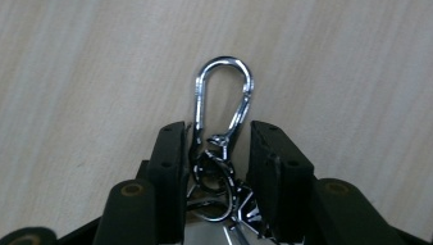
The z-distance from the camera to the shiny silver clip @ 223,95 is 4.4 inches.
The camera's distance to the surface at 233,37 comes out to 4.4 inches.
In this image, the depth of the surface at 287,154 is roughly 2.9 inches.
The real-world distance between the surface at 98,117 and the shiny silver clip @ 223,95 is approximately 2.0 inches.
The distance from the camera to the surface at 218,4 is 4.3 inches.
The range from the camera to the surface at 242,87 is 4.5 inches.
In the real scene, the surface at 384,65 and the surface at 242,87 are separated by 2.3 inches, point to point.
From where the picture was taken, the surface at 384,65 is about 4.6 inches away.
